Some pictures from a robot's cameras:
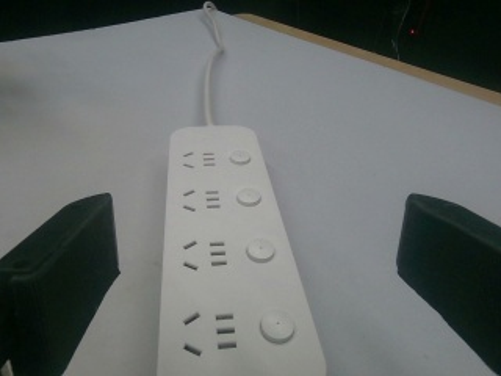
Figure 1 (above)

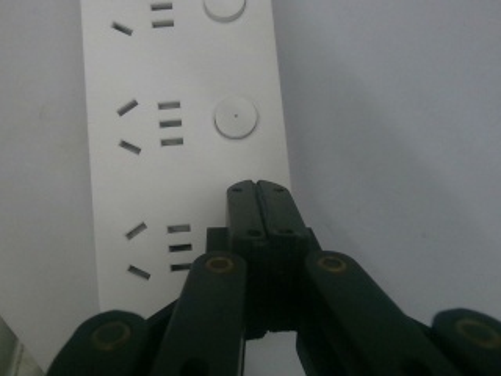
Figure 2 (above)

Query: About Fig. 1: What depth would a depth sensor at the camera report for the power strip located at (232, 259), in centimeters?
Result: Approximately 17.4 cm
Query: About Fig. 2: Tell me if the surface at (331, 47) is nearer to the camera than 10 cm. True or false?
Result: False
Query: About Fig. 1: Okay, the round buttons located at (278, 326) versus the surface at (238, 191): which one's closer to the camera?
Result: The round buttons located at (278, 326)
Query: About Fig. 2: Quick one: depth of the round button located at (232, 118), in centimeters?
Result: Approximately 11.3 cm
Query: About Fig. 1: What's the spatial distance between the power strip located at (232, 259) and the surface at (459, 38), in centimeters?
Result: Approximately 180.7 cm
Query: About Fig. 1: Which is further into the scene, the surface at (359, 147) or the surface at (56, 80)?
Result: The surface at (56, 80)
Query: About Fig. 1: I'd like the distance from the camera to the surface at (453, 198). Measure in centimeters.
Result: Approximately 27.7 cm
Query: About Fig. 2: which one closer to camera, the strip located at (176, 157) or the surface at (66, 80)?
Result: The strip located at (176, 157)
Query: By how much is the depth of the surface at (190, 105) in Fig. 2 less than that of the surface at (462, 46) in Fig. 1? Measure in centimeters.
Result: 145.9 cm
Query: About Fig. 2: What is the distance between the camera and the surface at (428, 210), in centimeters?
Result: Approximately 15.3 cm
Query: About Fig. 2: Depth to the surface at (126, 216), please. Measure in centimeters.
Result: Approximately 11.0 cm
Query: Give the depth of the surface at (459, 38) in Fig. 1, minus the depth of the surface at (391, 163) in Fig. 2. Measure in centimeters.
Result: 141.8 cm
